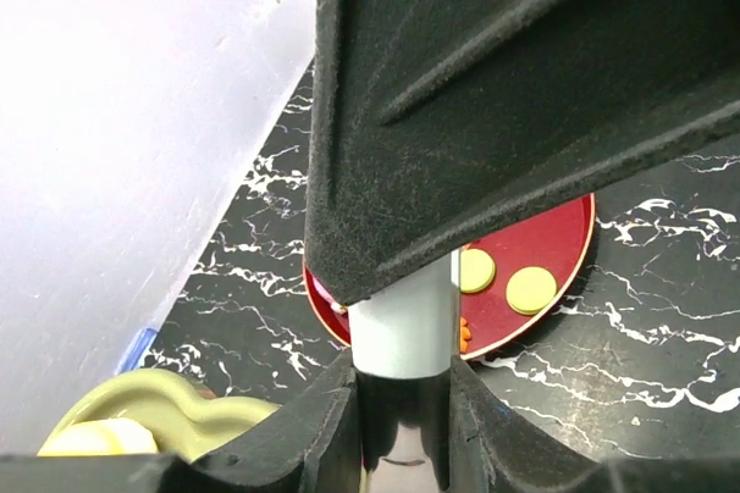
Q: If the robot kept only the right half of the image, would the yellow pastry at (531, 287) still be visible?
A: yes
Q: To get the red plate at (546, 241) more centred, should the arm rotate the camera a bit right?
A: yes
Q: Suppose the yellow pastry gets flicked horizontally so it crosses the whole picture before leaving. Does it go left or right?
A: left
